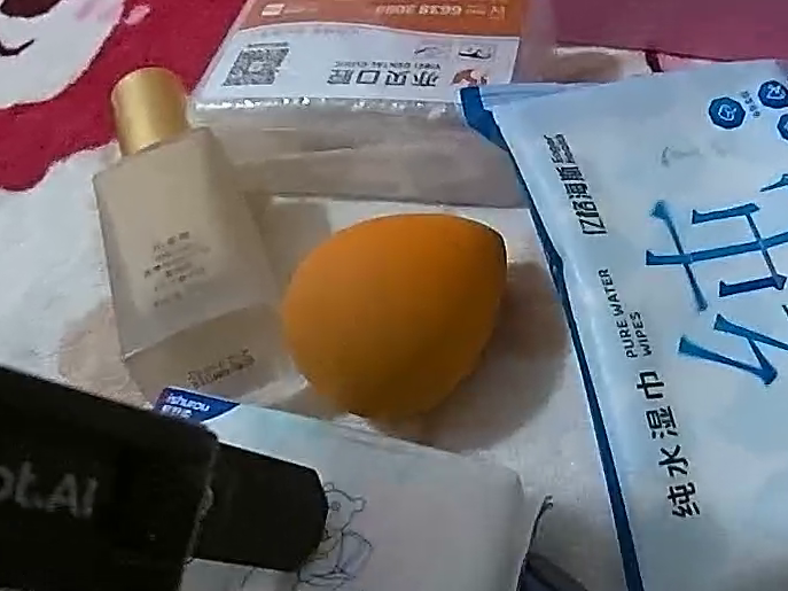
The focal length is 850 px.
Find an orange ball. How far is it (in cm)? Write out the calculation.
Pixel: (394, 306)
Edges: (293, 277), (488, 341)
Size in pixels = √((488 − 293)² + (341 − 277)²) = 205 px
Physical size ≈ 4.1 cm
Distance from the camera = focal length × physical size ÷ size in pixels = 850 × 4.1 ÷ 205 = 17.0 cm
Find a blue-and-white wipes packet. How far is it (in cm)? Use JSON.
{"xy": [782, 436], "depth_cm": 13.3}
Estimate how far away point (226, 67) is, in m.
0.21
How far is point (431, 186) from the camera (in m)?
0.20
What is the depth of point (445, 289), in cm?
16.4
